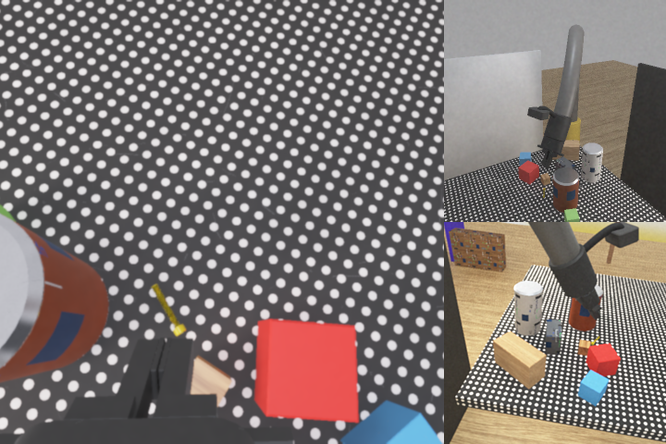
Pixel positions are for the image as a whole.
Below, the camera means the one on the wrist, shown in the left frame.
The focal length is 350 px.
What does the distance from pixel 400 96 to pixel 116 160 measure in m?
0.248

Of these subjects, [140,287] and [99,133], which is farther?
[99,133]

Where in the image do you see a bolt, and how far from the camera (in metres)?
[168, 310], 0.241 metres

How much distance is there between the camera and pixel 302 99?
0.303m

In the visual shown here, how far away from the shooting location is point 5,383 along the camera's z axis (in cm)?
22.8

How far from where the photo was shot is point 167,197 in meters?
0.271

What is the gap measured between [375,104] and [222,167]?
0.482 ft

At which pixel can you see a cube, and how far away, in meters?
[306, 370], 0.192 meters

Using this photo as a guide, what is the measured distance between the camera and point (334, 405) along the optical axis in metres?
0.188

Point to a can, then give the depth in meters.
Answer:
[5,302], 0.138 meters

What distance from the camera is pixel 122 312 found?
0.244 m

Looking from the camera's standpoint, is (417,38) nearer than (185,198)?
No

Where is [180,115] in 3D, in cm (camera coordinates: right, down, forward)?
(-3.4, -8.8, 29.3)

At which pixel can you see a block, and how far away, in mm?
[209,379], 211 mm

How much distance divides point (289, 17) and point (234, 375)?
1.024 feet

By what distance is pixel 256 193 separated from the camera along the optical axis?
0.902 ft

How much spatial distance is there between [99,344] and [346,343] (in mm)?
157

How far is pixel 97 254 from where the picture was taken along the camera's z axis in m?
0.256

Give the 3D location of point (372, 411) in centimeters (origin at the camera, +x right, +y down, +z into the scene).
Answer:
(9.9, 12.5, 23.1)

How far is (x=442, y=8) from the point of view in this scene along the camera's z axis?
0.342 metres
